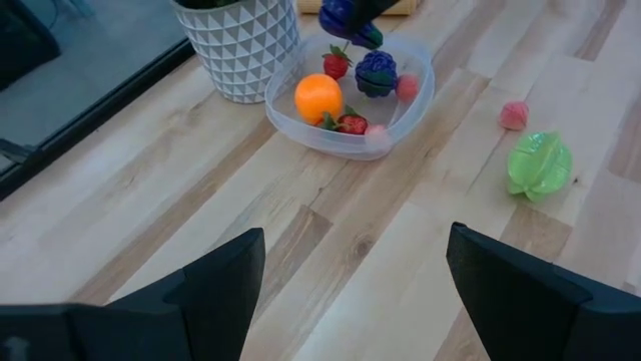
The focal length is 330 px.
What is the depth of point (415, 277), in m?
0.279
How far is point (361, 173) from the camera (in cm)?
34.4
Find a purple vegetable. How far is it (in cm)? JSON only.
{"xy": [335, 21], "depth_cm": 29.8}
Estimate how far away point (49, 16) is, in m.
2.456
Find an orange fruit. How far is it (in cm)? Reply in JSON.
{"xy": [318, 94], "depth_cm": 34.5}
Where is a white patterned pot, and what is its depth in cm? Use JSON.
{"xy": [243, 35], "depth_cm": 34.6}
